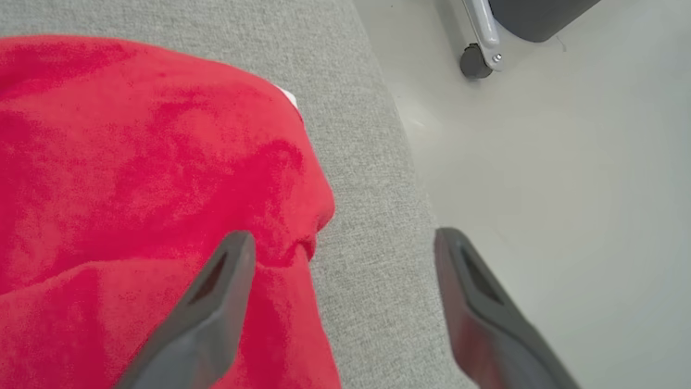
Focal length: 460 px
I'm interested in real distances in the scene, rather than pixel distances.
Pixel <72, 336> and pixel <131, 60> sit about 3 in from each other.
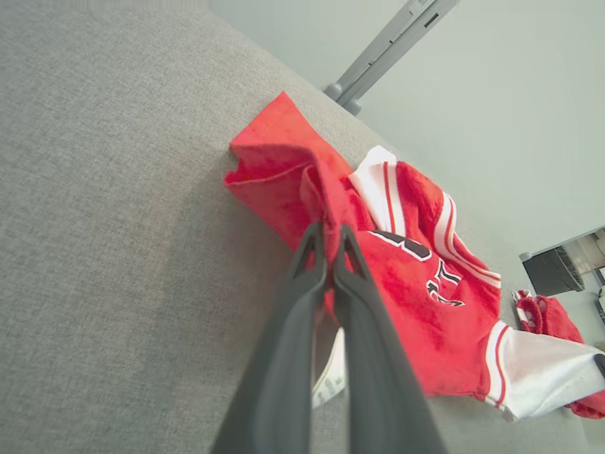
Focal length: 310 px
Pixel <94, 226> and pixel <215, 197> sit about 3 in from each other.
